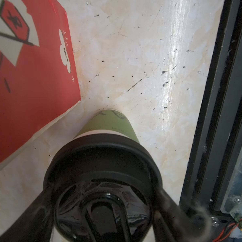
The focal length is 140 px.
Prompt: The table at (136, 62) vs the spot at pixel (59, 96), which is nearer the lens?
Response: The spot at pixel (59, 96).

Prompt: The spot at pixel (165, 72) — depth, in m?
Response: 0.188 meters.

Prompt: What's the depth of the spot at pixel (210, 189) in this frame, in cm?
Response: 25.7 centimeters.

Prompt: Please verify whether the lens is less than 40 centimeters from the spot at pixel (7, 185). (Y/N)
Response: Y.

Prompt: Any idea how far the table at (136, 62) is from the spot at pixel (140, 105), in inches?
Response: 2.2 inches.

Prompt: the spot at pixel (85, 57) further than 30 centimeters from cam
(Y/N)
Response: N.

